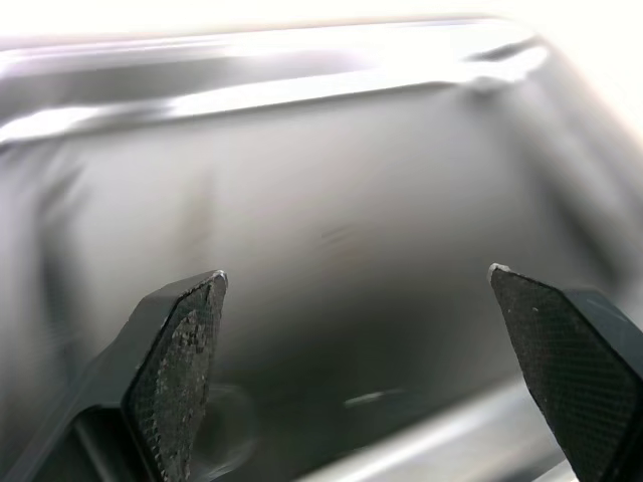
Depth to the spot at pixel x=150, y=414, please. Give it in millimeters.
61

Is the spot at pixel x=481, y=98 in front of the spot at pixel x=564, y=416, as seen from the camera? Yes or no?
no

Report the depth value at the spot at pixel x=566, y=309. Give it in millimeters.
73

